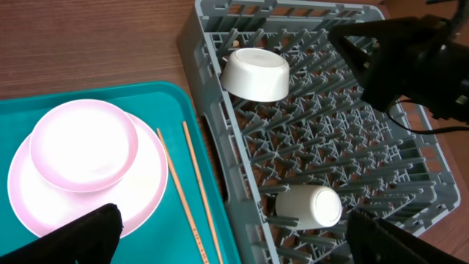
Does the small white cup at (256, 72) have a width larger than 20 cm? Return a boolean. False
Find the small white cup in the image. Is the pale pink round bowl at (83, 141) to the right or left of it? Left
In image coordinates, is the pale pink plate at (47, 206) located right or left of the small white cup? Left
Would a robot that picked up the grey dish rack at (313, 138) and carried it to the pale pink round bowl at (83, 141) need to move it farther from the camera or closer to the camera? Closer
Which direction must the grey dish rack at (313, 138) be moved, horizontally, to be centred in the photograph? Left
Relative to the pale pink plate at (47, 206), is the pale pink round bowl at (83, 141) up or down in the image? Up
